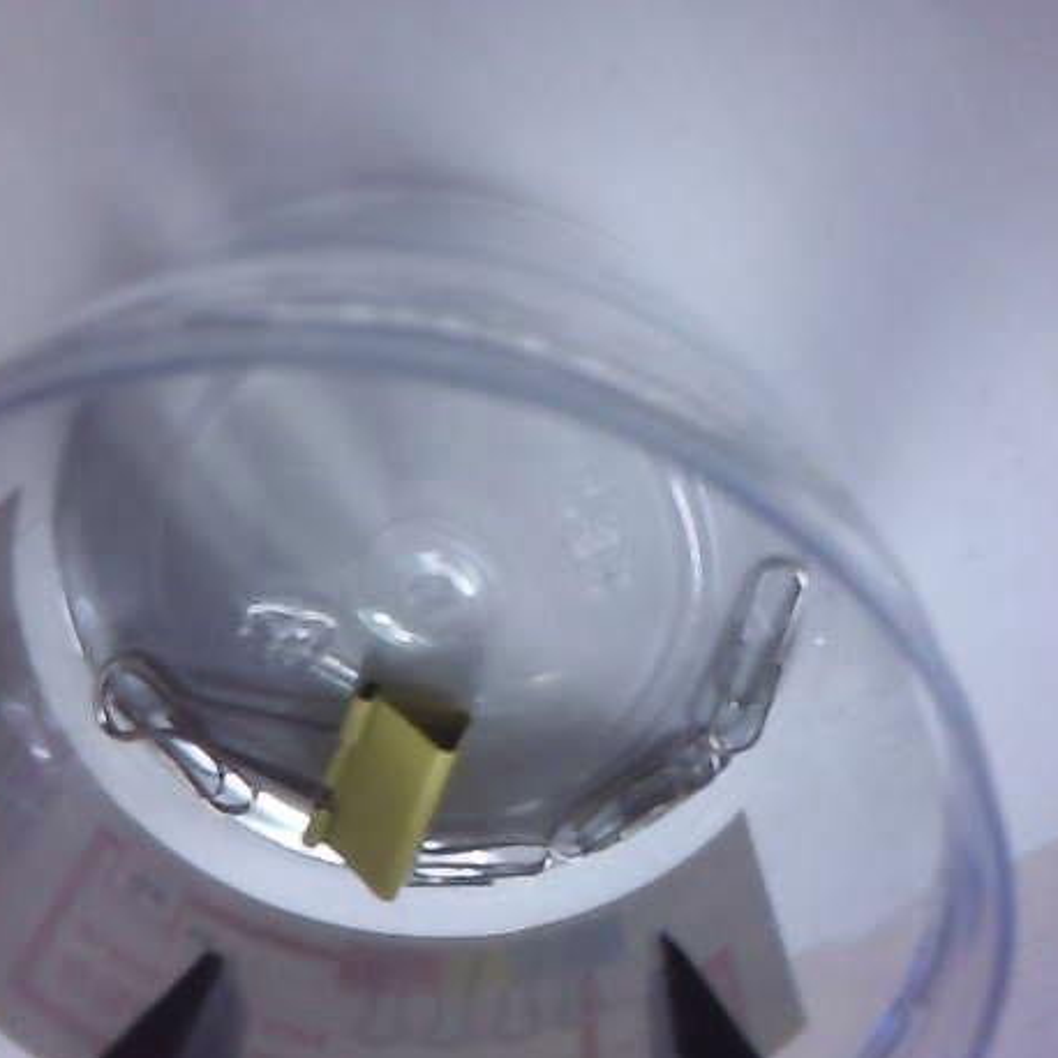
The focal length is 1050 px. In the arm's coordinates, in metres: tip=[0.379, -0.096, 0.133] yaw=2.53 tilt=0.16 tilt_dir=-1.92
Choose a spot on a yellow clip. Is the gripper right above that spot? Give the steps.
Yellow clip: at (389, 772)
Spot straight below the gripper: (495, 705)
Offset right in the image ≈ -0.013 m
Offset up in the image ≈ -0.007 m
Image right, in the arm's axes = (cos(yaw), sin(yaw)) = (cos(2.53), sin(2.53)) = (-0.819, 0.574)
Image up, in the arm's axes = (-sin(yaw), cos(yaw)) = (-0.574, -0.819)
Move = offset right × image right + offset up × image up = -0.013 × (-0.819, 0.574) + (-0.007) × (-0.574, -0.819) = (0.015, -0.002) m
Target = tip + move = (0.379, -0.096) + (0.015, -0.002) = (0.394, -0.098) m
Distance to move = √(0.015² + (-0.002)²) = 0.015 m
Lined up (within 0.02 m)? 0.015 < 0.02, so yes
